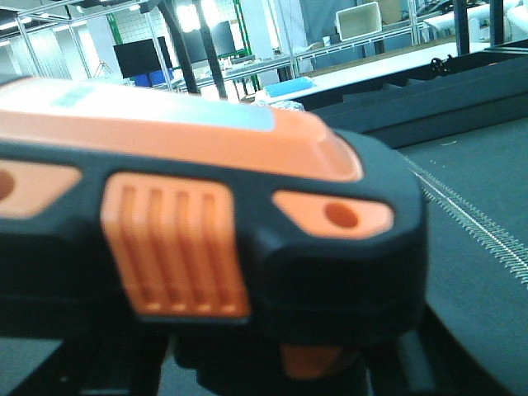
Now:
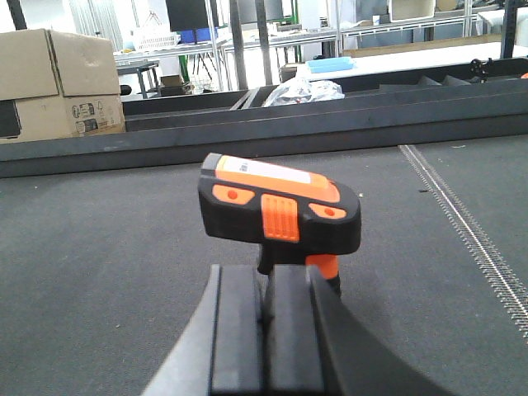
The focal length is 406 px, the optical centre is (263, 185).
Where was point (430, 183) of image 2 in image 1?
[430, 191]
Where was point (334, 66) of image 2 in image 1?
[293, 87]
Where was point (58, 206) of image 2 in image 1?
out of view
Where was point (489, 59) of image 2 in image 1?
[449, 56]
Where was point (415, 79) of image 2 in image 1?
[377, 87]
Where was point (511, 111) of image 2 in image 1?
[500, 95]
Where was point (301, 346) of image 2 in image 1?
on the gripper
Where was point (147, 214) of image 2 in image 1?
hidden
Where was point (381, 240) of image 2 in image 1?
hidden
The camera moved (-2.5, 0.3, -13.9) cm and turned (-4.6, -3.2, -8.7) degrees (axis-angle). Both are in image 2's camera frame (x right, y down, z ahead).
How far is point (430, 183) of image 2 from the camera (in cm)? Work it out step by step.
Match in image 1: (430, 191)
Lens distortion: small
With the camera's turn undone = (430, 191) rotated by (4.6, 3.2, 8.7) degrees = (457, 186)
Parallax in x = 457 - 430 = 27 px
Pixels from centre = 457 - 263 = 194 px
Depth = (focal length * move right - pixels from centre * move ahead) / parallax = (406 * (-2.5) - 194 * (-13.9)) / 27 = (-1015 - (-2696.6)) / 27 = 1681.6 / 27 = 62.3 cm
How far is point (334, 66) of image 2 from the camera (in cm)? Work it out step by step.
Match in image 1: (293, 87)
Lens distortion: small
With the camera's turn undone = (293, 87) rotated by (4.6, 3.2, 8.7) degrees = (334, 59)
Parallax in y = 59 - 66 = -7 px, too small to triangulate
Estimated depth ~ 209.4 cm
